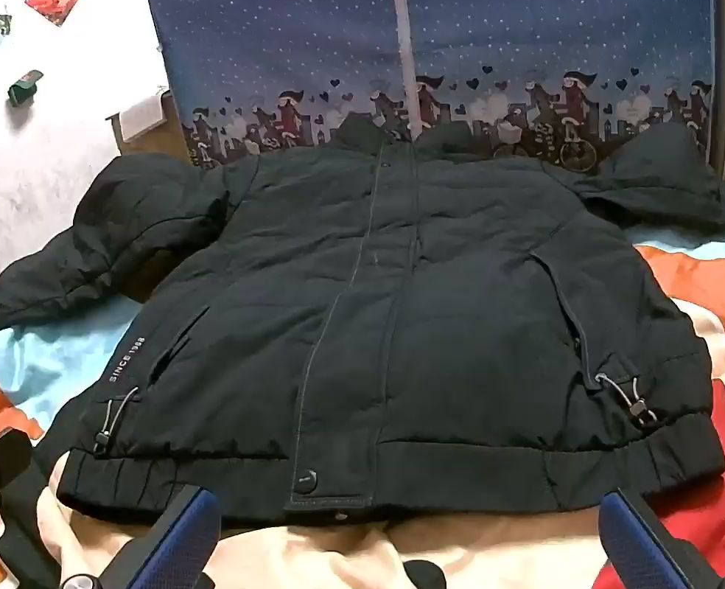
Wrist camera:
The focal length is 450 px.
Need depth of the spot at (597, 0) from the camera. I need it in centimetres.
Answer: 79.3 centimetres
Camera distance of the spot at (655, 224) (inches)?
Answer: 17.5 inches
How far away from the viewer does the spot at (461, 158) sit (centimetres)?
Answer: 65.8 centimetres
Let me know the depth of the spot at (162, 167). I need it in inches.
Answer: 22.0 inches
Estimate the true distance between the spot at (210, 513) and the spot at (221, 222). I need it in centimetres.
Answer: 51.2 centimetres
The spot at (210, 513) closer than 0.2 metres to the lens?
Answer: yes
